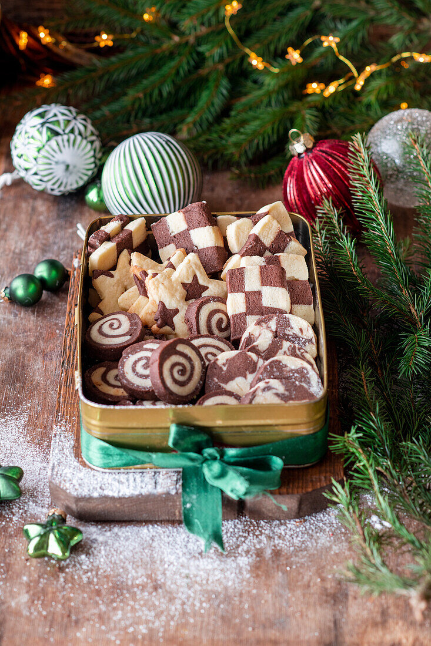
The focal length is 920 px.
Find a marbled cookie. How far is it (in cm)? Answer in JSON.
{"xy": [281, 331], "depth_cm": 58.5}
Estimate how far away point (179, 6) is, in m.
0.862
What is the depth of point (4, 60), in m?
0.983
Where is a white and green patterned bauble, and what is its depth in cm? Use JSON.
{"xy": [150, 175], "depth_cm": 74.0}
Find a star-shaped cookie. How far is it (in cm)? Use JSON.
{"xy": [178, 296], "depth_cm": 61.7}
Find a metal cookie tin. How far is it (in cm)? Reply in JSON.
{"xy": [207, 418], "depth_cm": 53.6}
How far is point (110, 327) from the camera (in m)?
0.602
